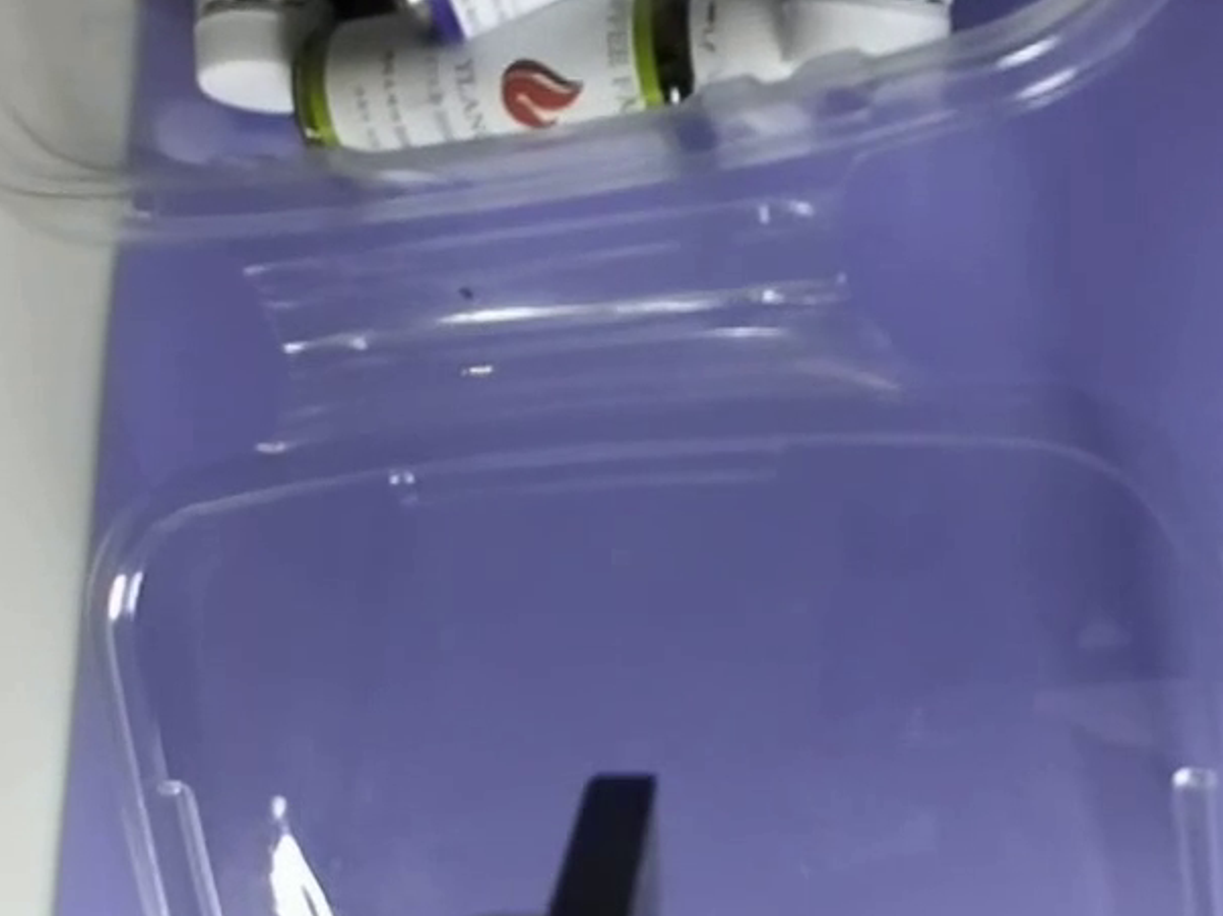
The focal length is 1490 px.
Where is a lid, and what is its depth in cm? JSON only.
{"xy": [864, 5], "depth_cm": 19.3}
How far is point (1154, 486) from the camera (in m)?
0.217
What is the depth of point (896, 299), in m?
0.227
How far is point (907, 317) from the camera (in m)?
0.227
